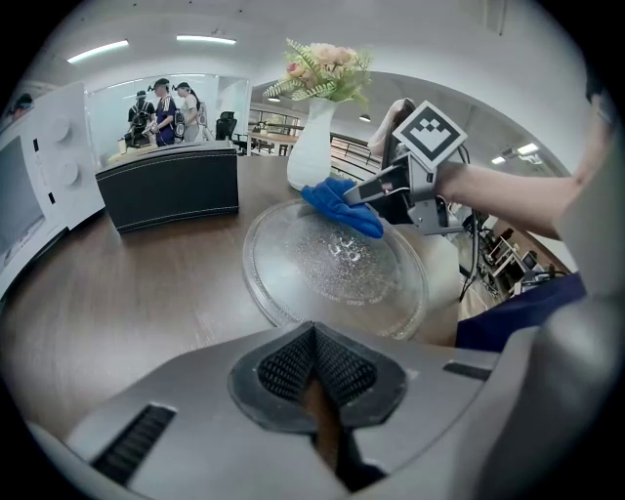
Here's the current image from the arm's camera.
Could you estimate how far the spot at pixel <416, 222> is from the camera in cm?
17.9
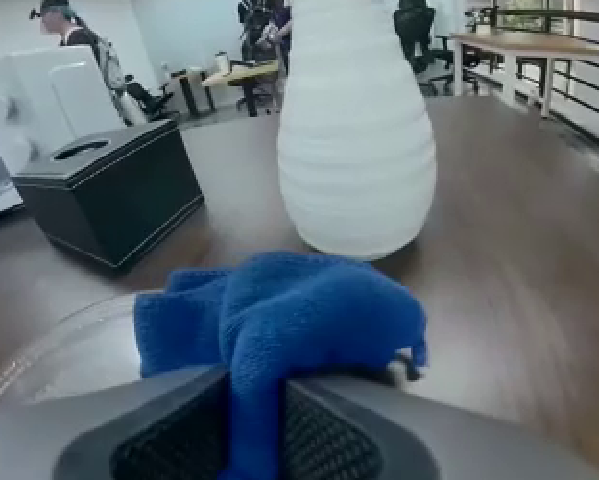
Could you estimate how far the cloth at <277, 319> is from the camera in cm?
10.2
